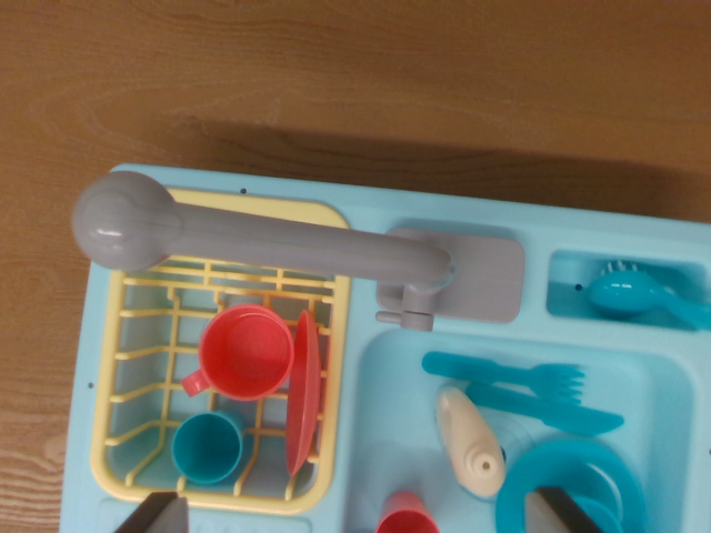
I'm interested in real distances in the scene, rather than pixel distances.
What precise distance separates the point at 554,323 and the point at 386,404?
0.427 feet

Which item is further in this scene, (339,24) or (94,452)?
(339,24)

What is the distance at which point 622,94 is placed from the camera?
0.52 meters

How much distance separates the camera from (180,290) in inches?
18.30

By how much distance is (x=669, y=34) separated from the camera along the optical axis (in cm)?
51.8

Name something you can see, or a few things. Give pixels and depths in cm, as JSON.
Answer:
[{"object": "detergent", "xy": [471, 441], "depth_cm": 37.8}, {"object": "teal cup", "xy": [208, 448], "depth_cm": 44.7}, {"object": "yellow rack", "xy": [133, 422], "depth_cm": 43.1}, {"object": "blue fork", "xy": [511, 375], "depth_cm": 46.5}, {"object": "light blue sink basin", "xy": [391, 383], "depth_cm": 46.8}, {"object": "red plate", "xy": [302, 389], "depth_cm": 39.2}]

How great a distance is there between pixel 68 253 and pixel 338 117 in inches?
8.96

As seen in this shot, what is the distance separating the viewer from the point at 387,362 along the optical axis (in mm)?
469

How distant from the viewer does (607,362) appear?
1.524 ft

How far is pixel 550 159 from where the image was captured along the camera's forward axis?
0.51 metres

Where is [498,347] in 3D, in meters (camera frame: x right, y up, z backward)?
(0.095, -0.050, -0.466)

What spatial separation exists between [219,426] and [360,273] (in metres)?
0.25

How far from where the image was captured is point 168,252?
22.3cm

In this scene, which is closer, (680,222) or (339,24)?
(680,222)

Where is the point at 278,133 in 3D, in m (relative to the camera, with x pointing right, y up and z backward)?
(-0.062, 0.106, -0.514)

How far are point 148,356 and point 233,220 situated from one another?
0.25m

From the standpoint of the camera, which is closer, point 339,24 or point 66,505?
point 66,505

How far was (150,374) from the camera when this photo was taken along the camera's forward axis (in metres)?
0.45
